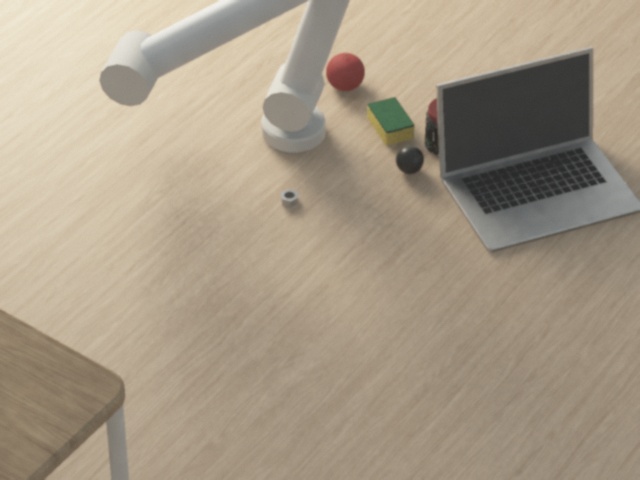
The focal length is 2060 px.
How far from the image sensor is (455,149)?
13.238 ft

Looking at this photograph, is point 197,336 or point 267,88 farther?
point 267,88

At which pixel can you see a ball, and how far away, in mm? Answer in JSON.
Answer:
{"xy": [409, 159], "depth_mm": 4040}

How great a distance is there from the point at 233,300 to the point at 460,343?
1.405ft

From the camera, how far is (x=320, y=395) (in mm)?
3646

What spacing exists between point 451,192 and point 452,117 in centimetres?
14.8

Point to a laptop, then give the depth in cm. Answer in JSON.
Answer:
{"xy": [527, 152], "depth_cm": 410.4}

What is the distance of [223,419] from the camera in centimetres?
360.1

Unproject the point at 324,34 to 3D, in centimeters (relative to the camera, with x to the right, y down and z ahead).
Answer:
(0.9, -39.2, 393.3)

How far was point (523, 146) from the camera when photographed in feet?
13.426

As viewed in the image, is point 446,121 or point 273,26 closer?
point 446,121

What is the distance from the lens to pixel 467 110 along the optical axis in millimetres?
4001

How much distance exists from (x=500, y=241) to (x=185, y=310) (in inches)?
24.32

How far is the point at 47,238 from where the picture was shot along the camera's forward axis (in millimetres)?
3933

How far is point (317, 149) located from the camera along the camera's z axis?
4132 mm

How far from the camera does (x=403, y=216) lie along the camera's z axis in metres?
3.990

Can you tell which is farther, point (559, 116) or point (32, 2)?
point (32, 2)

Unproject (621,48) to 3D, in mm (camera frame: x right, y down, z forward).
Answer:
(641, -407, 4384)

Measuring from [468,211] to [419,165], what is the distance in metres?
0.145
